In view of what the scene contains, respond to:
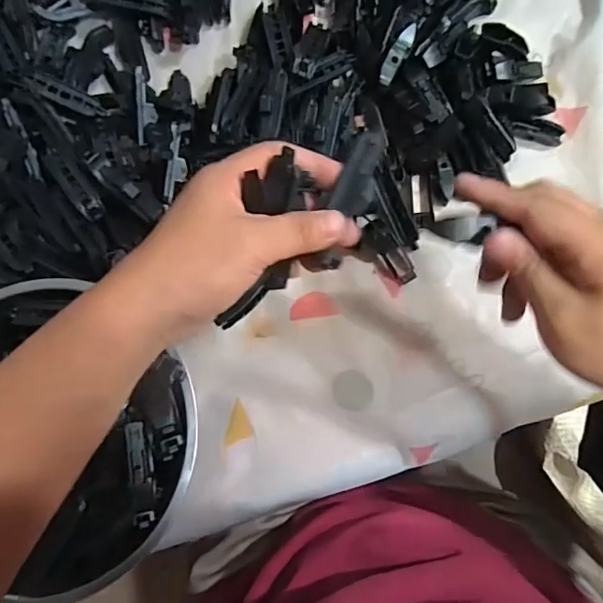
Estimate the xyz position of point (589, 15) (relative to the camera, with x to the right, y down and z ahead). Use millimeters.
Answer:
(233, -231, 387)

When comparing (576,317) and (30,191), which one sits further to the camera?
(30,191)

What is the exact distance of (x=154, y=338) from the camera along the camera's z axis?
0.24 metres

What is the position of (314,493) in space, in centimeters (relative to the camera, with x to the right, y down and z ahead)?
(1.0, 14.8, 38.7)

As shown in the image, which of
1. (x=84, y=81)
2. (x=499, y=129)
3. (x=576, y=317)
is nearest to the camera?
(x=576, y=317)

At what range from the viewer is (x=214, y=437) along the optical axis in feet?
1.26

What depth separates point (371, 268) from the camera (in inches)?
15.28

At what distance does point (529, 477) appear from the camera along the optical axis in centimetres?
43.7

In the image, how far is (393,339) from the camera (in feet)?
1.24

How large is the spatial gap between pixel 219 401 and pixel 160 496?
0.253 ft

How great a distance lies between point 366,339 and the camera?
0.38 metres

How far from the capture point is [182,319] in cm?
22.9

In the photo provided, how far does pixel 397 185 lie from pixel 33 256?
0.941 ft

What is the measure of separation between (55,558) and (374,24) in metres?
0.43

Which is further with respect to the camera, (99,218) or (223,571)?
(223,571)

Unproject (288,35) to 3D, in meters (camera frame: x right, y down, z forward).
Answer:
(-0.010, -0.218, 0.403)

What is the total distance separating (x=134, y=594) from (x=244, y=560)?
68.8 cm

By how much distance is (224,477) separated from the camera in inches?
15.01

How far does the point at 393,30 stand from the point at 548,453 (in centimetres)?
36.1

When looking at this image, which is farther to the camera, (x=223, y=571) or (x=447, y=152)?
(x=223, y=571)

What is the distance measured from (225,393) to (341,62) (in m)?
0.27

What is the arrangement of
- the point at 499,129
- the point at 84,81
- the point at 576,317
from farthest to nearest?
the point at 84,81, the point at 499,129, the point at 576,317

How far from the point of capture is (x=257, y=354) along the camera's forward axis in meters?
0.39
